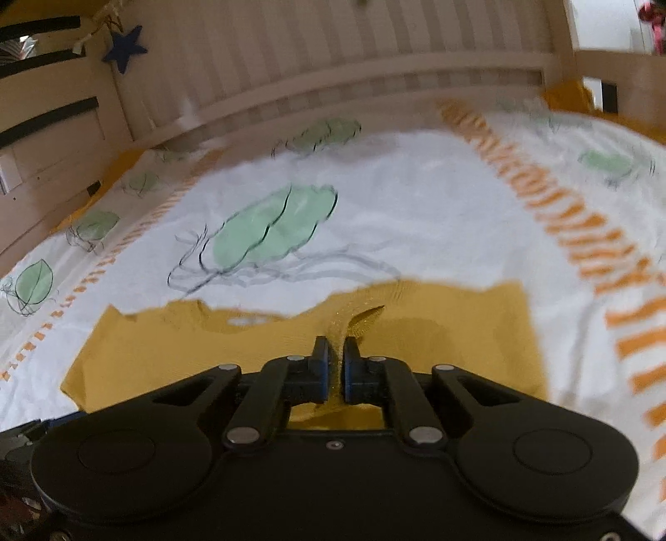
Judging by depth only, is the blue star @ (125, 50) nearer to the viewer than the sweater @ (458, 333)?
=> No.
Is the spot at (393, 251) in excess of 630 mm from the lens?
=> No.
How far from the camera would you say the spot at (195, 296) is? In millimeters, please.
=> 356
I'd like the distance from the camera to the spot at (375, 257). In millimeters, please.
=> 316
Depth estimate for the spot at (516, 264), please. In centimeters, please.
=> 25.2
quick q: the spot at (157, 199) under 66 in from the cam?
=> Yes.
